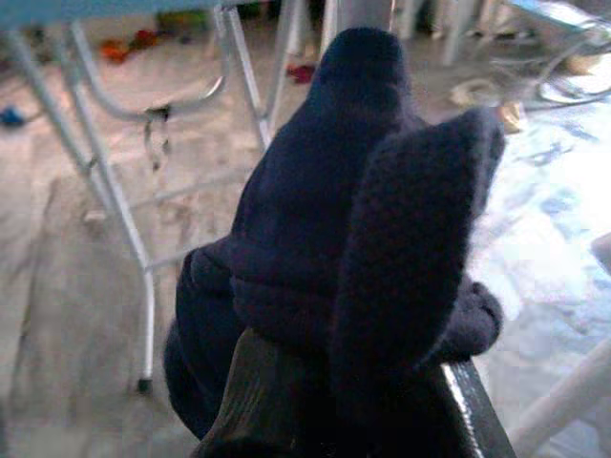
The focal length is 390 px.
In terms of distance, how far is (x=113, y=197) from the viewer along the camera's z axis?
2.392 feet

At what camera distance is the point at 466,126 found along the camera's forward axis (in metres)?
0.062

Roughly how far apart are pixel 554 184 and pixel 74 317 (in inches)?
55.59

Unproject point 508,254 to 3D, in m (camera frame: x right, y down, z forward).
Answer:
(0.538, 0.079, 1.019)

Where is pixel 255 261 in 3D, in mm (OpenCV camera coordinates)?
(-9, 7, 68)

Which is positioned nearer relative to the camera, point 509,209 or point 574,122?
point 509,209

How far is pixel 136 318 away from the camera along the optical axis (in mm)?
873

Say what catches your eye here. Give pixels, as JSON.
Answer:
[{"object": "garment", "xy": [354, 239]}]

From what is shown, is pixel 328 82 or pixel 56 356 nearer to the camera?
pixel 328 82

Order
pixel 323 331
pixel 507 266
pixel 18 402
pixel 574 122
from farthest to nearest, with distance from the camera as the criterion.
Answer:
pixel 574 122, pixel 507 266, pixel 18 402, pixel 323 331

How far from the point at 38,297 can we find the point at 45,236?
8.15 inches

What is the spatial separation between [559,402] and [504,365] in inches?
11.58

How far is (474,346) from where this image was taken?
0.069m

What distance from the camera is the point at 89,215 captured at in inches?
42.10

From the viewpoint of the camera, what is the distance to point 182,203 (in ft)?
3.715

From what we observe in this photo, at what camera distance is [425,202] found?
61 millimetres

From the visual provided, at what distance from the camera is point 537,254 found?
1.020 m
